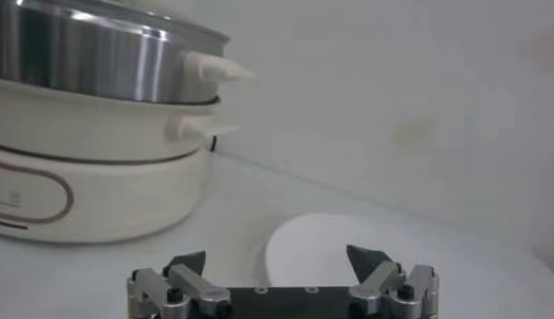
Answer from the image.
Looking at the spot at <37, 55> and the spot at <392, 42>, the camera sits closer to the spot at <37, 55>.
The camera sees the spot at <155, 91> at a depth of 31 centimeters.
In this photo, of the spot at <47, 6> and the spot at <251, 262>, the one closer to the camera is the spot at <47, 6>.
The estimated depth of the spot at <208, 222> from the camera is 44 centimeters.
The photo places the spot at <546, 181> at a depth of 60 centimeters.
